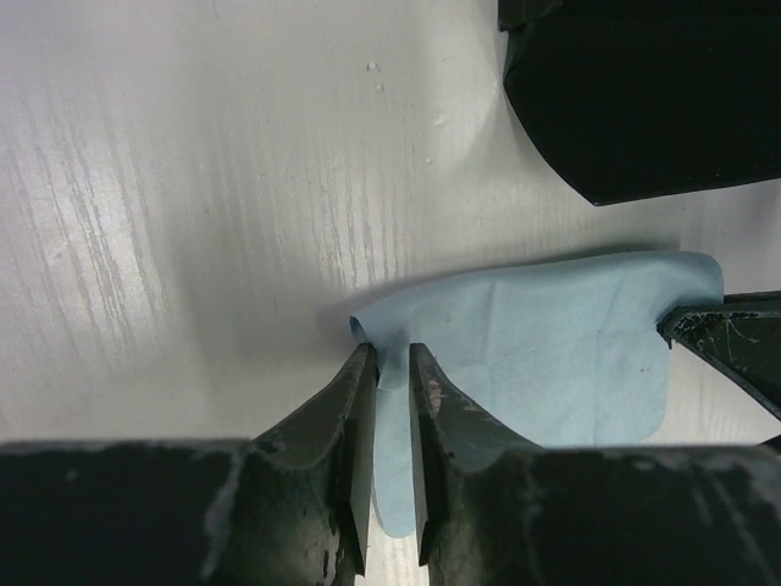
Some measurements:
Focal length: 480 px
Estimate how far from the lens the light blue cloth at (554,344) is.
7 inches.
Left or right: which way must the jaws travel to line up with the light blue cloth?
Right.
